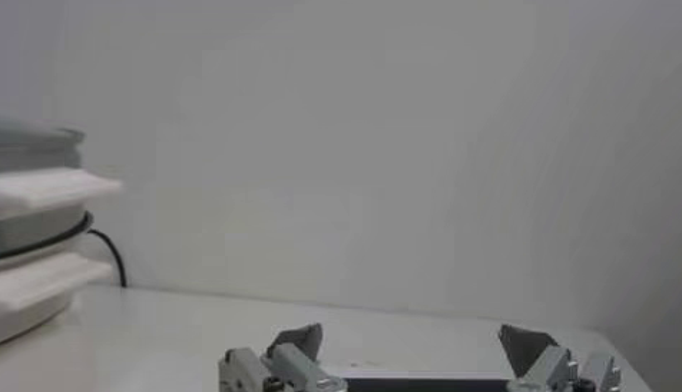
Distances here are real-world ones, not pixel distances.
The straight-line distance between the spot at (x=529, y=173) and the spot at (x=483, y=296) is 0.17m.
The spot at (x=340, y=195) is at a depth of 0.60m.
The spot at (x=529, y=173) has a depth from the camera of 0.55m.
